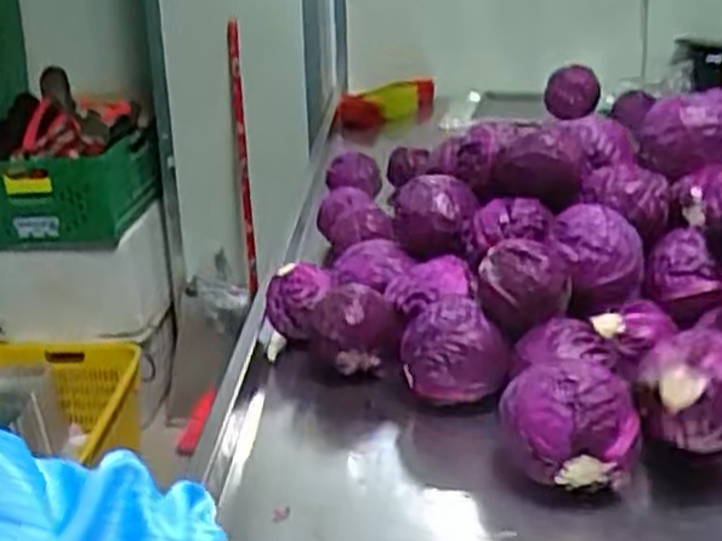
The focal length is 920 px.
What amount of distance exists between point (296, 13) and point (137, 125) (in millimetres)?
529

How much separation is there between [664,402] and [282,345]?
20.96 inches

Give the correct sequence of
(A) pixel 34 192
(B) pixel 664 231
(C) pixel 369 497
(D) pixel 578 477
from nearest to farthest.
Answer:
(D) pixel 578 477, (C) pixel 369 497, (B) pixel 664 231, (A) pixel 34 192

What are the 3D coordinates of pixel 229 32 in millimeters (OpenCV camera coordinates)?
(-319, -580, 2230)

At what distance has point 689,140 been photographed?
3.785ft

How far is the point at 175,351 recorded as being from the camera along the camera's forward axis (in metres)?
2.458

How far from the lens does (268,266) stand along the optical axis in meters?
2.406

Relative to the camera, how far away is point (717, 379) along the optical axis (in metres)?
0.784

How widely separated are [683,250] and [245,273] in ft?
5.067

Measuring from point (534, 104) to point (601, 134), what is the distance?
98.3 centimetres

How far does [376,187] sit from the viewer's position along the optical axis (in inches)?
64.83

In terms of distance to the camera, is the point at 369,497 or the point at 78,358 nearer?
the point at 369,497

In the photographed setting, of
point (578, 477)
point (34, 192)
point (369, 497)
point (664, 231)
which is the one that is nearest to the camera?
point (578, 477)

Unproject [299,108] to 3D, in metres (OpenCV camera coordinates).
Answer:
(-0.152, -0.398, 2.264)

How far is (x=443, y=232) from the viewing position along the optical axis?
114.8 cm

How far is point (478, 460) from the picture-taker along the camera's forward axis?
3.069 ft

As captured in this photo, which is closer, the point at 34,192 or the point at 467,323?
the point at 467,323

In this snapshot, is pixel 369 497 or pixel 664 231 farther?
pixel 664 231

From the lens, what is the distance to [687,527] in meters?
0.810

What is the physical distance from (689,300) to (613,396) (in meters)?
0.266

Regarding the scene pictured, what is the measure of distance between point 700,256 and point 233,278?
158.6 centimetres

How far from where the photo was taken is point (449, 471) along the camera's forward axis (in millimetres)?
908

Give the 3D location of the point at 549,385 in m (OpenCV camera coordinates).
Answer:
(0.165, 0.101, 0.821)
